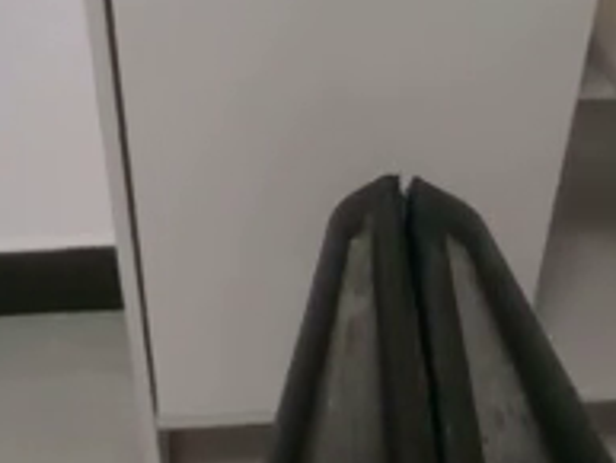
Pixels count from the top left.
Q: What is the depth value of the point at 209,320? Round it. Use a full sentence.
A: The range from the camera to the point at 209,320 is 73cm.
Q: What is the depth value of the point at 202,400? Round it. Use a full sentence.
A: The range from the camera to the point at 202,400 is 78cm.
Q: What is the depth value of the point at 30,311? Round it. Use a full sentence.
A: The range from the camera to the point at 30,311 is 104cm.
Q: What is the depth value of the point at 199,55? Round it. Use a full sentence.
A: The range from the camera to the point at 199,55 is 59cm.
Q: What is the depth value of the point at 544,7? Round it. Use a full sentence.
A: The range from the camera to the point at 544,7 is 60cm.
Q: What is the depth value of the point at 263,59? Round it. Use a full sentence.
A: The range from the camera to the point at 263,59 is 60cm.
